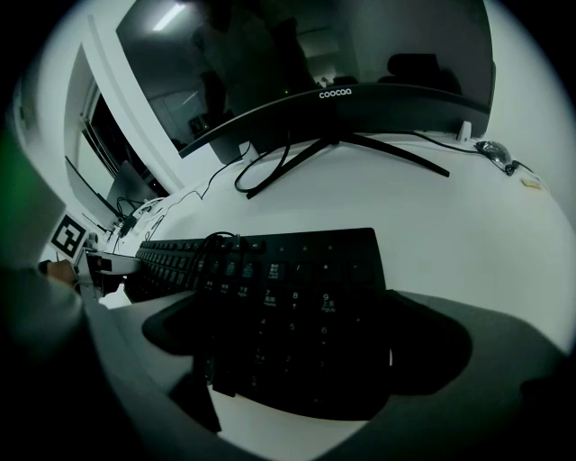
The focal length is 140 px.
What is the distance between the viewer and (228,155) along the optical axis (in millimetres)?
330

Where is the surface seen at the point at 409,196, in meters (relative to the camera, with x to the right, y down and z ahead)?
(0.145, -0.035, 0.130)

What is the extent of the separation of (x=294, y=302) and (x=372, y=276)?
6.3 cm

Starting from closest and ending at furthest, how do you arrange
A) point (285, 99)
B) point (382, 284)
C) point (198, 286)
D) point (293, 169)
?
point (382, 284) < point (198, 286) < point (285, 99) < point (293, 169)

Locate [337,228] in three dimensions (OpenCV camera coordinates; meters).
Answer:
(0.050, 0.002, 0.139)

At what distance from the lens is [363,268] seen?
9.7 cm

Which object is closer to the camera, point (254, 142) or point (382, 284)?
point (382, 284)

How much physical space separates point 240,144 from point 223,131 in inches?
4.68

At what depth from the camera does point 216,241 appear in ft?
0.45

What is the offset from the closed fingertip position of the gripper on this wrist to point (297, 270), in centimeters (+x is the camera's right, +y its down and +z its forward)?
(1.3, -1.7, 0.0)

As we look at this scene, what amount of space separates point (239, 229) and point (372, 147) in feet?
0.86

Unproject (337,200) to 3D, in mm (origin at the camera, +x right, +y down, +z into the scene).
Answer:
(60, -32, 161)

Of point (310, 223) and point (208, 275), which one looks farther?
point (310, 223)

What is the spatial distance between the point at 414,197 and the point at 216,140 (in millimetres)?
421

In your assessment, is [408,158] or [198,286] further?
[408,158]

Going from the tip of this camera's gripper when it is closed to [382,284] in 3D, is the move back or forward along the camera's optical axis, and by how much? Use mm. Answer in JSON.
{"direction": "back", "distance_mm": 20}

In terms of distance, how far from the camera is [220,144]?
0.30 metres

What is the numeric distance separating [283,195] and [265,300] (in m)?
0.14

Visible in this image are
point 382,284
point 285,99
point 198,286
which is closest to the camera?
point 382,284

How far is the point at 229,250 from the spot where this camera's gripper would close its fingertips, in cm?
6.4

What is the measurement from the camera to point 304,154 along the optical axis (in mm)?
234

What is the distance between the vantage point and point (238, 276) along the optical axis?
114 millimetres

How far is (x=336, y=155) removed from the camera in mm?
230

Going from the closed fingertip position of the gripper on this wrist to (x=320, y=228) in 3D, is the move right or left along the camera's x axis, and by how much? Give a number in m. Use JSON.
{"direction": "right", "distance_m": 0.041}

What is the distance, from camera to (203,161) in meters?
0.43

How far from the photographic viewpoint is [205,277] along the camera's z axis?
120mm

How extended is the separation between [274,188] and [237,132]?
199 millimetres
